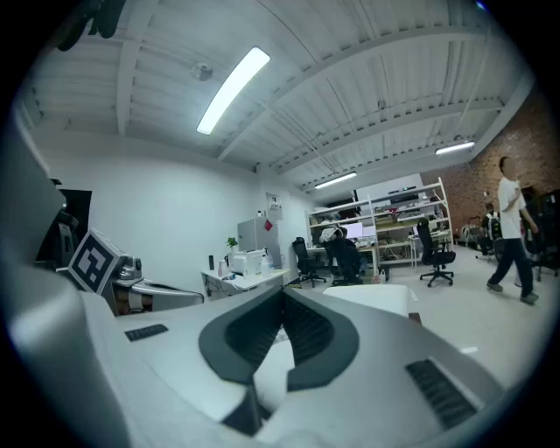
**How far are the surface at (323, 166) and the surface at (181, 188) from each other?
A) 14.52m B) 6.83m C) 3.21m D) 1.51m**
C) 3.21m

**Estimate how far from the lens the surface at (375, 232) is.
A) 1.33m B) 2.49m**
B) 2.49m

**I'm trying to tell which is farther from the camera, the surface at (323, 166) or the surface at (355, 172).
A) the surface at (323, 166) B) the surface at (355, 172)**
A) the surface at (323, 166)

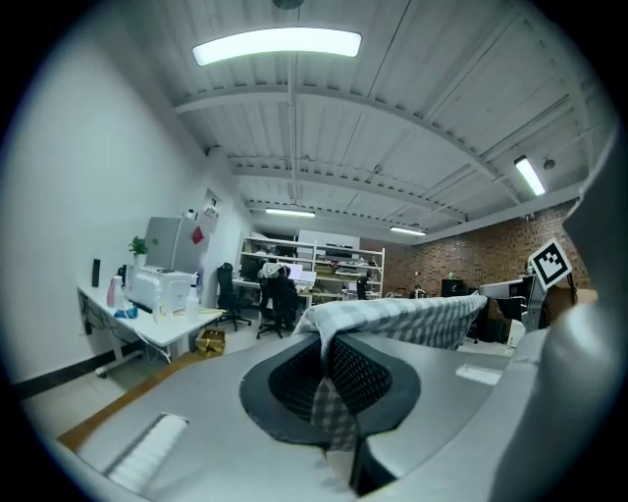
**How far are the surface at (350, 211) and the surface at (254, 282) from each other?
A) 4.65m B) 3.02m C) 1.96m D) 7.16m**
B) 3.02m

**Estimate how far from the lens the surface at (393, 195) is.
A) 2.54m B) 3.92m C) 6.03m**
A) 2.54m

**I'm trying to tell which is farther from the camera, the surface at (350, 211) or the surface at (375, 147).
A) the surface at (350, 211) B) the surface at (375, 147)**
A) the surface at (350, 211)

